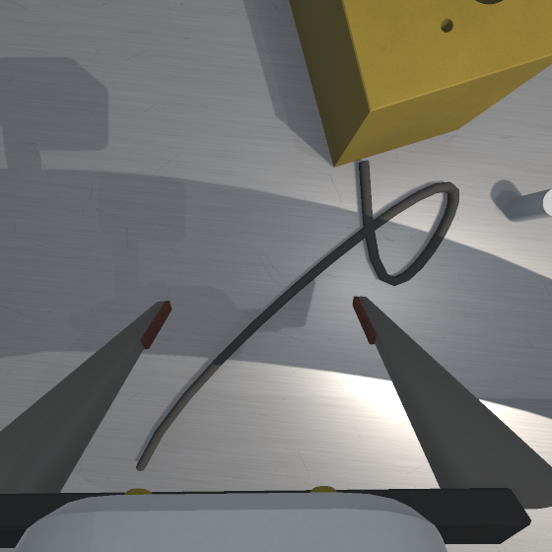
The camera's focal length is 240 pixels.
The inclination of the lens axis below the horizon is 85 degrees.
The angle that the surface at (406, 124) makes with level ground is 90 degrees.
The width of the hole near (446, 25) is 5 mm.
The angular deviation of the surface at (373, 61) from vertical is 90 degrees.
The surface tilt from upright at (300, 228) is 90 degrees.
